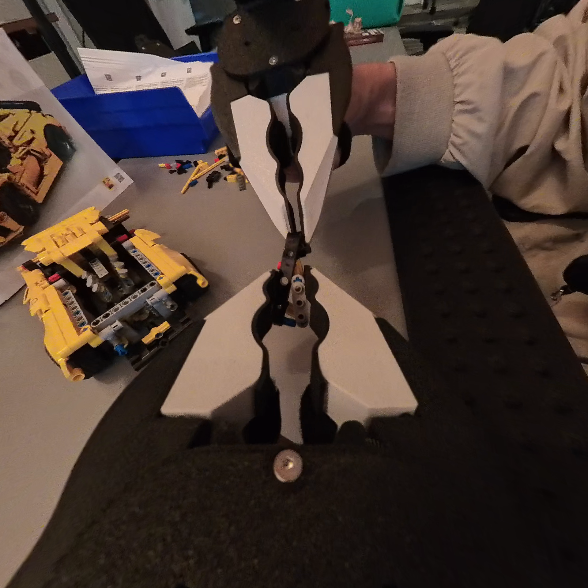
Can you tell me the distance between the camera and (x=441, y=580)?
0.122ft

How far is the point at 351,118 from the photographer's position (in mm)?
228

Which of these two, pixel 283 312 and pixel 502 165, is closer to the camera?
pixel 283 312

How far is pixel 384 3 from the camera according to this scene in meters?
0.919

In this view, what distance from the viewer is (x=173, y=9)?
140.24 inches

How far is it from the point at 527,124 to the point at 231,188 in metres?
0.352

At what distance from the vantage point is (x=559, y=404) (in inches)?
5.80

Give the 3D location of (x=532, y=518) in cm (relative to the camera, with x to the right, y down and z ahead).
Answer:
(11.9, 11.2, 12.3)

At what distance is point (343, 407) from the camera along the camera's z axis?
0.068 meters

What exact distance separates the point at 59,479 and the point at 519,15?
1.365 metres

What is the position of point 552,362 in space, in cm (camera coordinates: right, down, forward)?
(16.8, 4.4, 16.0)

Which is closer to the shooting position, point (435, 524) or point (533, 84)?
point (435, 524)

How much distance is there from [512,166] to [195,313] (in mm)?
369

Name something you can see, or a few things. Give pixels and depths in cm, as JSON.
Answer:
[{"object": "half-built yellow car", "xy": [105, 286], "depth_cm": 22.3}, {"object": "grey table", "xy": [229, 229], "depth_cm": 31.7}]

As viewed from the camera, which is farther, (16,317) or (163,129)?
(163,129)

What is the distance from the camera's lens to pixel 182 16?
368.3 cm

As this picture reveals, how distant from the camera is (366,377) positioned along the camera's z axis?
0.238 ft

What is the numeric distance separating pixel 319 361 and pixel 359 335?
0.77 inches
